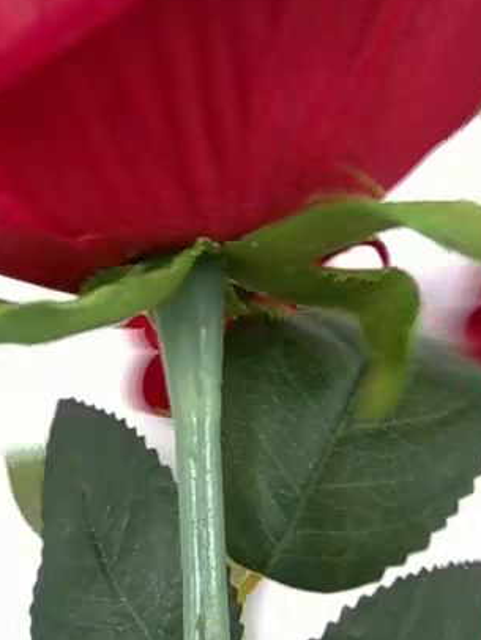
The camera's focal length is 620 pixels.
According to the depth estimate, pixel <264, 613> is 0.250 m from the camera.
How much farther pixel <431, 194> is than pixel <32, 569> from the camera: 0.055 m.
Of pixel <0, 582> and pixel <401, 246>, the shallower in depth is pixel <0, 582>.
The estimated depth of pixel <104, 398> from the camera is 0.248 m.
